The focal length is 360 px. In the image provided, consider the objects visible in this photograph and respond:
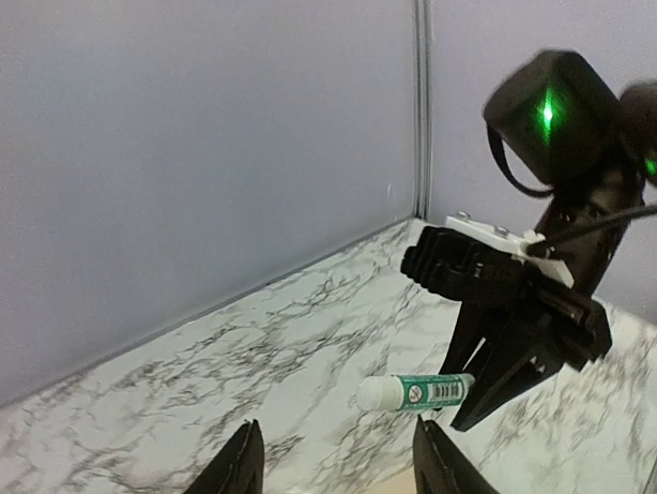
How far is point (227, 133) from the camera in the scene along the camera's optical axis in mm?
571

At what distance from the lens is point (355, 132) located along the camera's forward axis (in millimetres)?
731

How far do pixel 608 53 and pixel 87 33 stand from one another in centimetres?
82.7

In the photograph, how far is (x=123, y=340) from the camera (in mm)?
572

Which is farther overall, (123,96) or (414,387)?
(123,96)

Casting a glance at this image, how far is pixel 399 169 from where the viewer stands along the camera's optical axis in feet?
2.800

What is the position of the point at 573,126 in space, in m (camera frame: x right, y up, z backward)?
(0.132, 0.065, -0.157)

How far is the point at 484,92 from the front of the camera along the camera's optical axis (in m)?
0.686

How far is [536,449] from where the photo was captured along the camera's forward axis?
343mm

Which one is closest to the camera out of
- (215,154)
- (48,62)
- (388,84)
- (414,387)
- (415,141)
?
(414,387)

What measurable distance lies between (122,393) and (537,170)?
59.6 centimetres

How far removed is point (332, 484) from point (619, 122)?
42.6cm

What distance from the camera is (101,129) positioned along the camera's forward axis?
17.42 inches

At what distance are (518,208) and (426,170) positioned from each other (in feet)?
0.866

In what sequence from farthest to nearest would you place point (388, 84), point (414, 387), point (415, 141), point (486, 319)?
point (415, 141), point (388, 84), point (486, 319), point (414, 387)

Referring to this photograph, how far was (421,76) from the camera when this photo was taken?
0.777 meters

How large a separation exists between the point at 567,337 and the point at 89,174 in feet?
1.942

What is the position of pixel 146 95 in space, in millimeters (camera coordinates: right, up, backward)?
(-276, 228, -467)

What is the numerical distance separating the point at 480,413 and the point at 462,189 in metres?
0.733

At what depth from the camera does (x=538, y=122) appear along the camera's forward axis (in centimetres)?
16.3

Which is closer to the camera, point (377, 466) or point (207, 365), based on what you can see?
point (377, 466)

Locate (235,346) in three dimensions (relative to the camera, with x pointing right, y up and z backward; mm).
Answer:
(-150, -160, -558)

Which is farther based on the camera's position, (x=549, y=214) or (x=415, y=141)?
(x=415, y=141)
